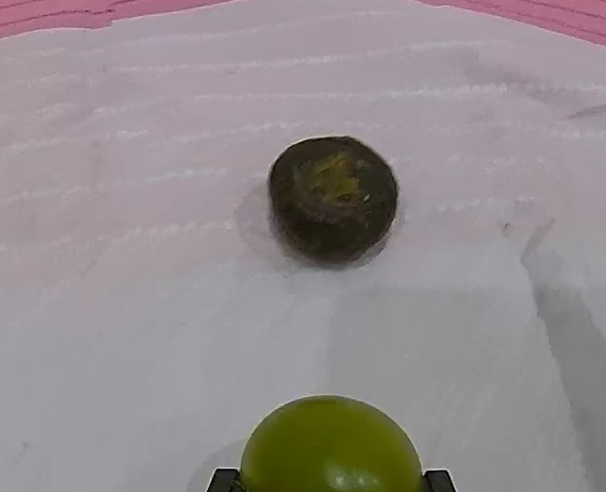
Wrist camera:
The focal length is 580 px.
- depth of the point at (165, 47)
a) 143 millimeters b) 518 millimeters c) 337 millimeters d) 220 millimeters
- d
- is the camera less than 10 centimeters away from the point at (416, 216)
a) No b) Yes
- a
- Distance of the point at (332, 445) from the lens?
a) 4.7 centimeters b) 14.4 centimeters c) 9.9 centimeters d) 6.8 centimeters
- c
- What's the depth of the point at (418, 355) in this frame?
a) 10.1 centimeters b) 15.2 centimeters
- b
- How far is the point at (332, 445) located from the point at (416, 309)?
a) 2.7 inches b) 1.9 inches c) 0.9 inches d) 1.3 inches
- a
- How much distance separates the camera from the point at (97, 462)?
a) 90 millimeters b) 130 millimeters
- b
